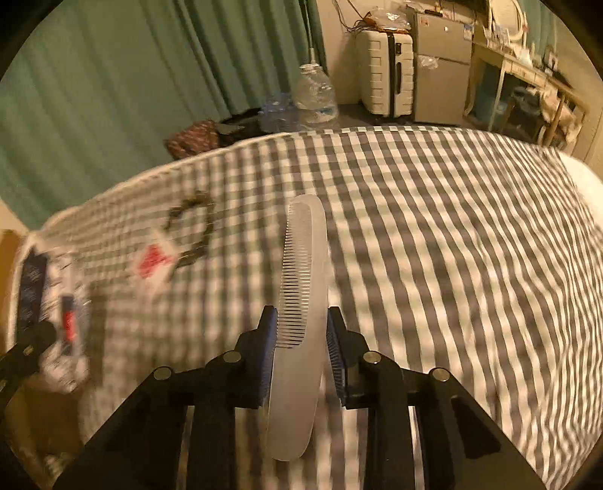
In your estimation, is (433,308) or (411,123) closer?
(433,308)

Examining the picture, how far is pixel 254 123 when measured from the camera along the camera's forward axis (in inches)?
55.77

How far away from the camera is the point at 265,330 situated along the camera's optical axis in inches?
3.80

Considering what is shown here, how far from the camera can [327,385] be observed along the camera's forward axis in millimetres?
124

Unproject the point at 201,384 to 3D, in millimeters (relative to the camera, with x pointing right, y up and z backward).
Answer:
(-33, -43, -62)

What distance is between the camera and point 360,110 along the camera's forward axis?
4.387ft

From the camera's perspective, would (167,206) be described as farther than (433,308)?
Yes

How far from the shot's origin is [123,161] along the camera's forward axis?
0.69 metres

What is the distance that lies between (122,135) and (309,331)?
107.1 cm

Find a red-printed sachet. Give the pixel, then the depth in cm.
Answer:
(155, 260), 19.1 cm

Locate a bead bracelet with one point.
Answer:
(192, 226)

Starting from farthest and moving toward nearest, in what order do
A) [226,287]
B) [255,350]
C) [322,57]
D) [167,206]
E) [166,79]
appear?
[322,57] → [166,79] → [167,206] → [226,287] → [255,350]

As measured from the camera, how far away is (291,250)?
0.500 ft

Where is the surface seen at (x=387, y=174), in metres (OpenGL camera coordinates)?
(0.079, 0.071, -0.193)

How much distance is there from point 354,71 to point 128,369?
5.974ft

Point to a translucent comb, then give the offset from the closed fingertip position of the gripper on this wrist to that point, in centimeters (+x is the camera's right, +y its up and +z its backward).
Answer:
[303,279], offset (0.0, 2.0, -0.8)

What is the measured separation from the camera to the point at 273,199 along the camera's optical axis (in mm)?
198

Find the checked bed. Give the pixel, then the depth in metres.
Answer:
(433, 226), 0.160 metres

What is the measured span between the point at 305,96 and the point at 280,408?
4.294 ft

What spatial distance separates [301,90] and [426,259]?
1242mm

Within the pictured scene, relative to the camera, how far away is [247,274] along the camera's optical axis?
0.17 m
